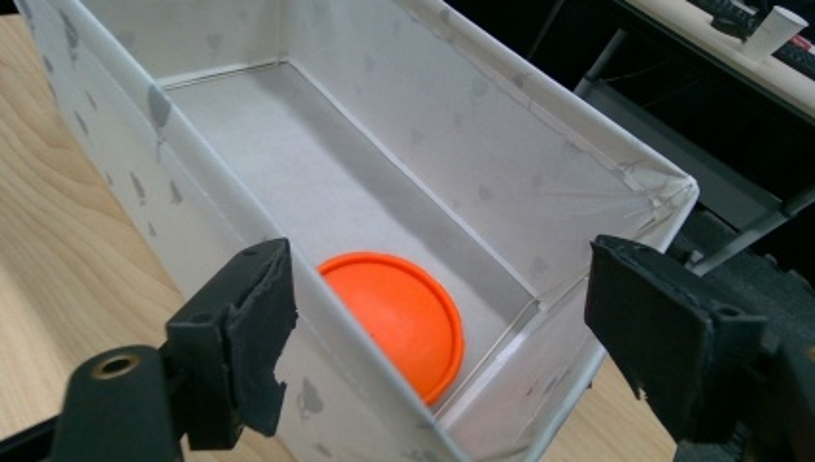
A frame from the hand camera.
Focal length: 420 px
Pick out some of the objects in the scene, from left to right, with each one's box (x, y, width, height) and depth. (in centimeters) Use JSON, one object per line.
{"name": "white fabric storage box", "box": [17, 0, 681, 460], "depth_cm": 44.8}
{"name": "orange plastic lid", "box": [319, 252, 144, 152], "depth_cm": 36.4}
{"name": "white paper cup", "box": [744, 6, 63, 56], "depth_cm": 81.9}

